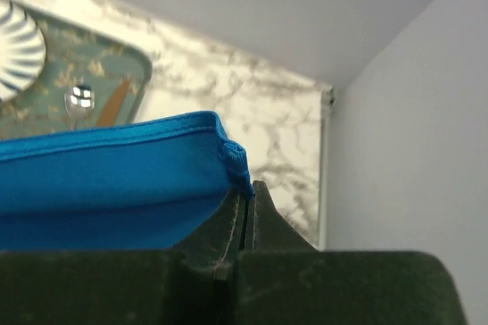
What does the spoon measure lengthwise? 2.0 in
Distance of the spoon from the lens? 18.8 in
